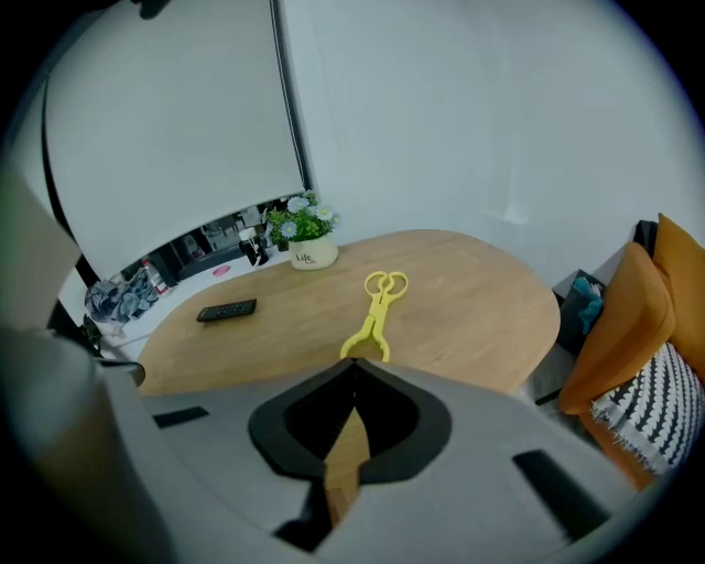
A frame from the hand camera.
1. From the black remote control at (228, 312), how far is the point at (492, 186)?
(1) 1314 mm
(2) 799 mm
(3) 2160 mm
(1) 1314 mm
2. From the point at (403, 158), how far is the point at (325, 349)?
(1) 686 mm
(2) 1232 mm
(1) 686 mm
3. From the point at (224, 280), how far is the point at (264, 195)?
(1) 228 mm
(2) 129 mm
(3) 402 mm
(3) 402 mm
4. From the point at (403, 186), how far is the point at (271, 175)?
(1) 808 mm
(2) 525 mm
(2) 525 mm
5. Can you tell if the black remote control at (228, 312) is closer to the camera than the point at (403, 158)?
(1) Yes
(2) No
(1) Yes
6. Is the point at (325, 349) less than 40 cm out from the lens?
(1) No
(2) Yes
(2) Yes
